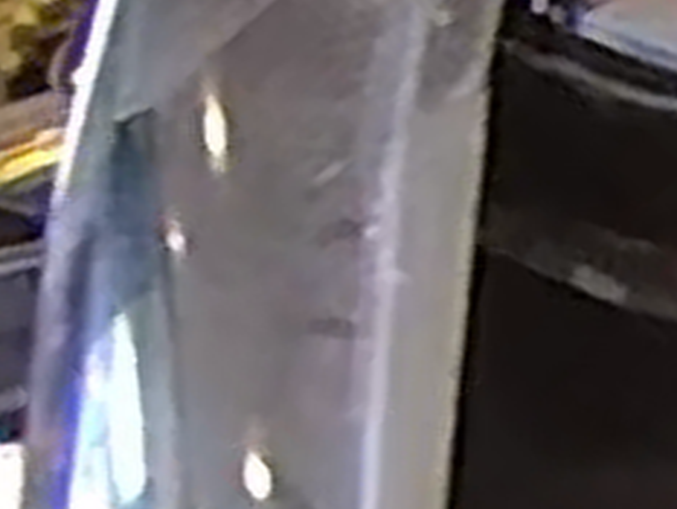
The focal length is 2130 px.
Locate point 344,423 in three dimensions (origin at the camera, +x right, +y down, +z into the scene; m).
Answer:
(0.001, 0.025, 0.320)

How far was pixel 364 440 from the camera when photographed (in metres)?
0.316

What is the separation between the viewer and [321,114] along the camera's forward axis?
0.348 meters

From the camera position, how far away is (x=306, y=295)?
335mm

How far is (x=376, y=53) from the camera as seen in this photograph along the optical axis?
0.351 meters

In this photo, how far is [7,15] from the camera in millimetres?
1507

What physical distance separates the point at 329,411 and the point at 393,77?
0.059 m

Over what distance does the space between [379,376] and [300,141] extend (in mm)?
47

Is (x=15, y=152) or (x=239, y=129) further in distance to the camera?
(x=15, y=152)

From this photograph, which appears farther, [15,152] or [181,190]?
[15,152]

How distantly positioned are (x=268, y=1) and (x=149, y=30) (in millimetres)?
22

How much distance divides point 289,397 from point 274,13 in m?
0.072

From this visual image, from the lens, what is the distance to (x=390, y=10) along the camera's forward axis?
1.159 feet

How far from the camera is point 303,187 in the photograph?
1.127 ft

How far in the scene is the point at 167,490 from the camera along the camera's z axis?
0.323m

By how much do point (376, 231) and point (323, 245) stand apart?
10mm

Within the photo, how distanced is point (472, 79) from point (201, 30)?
0.051 metres

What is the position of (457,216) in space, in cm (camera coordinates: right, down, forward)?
(1.8, -0.6, 32.3)

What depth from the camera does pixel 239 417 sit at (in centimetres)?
32.5

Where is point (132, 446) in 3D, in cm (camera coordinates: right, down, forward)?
(-3.2, 3.0, 32.9)
